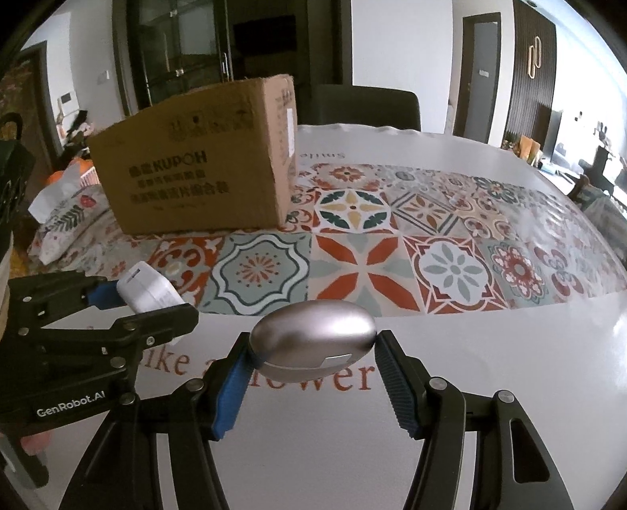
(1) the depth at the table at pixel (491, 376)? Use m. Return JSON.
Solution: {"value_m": 0.127}
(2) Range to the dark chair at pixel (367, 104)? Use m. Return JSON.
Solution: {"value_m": 0.704}
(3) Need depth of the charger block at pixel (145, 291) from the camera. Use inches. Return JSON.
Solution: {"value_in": 4.3}
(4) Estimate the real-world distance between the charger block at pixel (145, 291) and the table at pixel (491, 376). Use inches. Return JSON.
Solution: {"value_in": 9.0}
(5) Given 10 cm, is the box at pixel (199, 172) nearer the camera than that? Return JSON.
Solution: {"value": false}
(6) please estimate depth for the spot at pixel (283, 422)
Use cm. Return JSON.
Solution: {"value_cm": 12.1}
